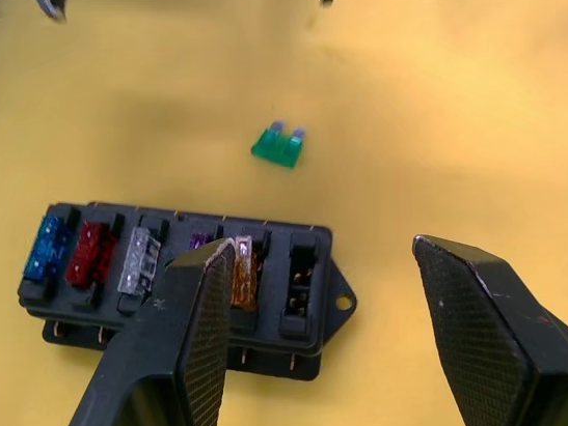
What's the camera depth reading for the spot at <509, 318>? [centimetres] 6.3 cm.
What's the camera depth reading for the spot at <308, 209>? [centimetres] 14.9 cm.
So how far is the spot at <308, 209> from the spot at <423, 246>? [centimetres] 5.9 cm.
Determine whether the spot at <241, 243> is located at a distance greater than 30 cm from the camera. No.
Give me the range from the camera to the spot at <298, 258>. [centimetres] 12.5 cm.
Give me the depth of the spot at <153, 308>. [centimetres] 6.7 cm.
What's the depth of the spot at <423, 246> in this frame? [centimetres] 9.6 cm.
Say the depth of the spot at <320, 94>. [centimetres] 16.9 cm.
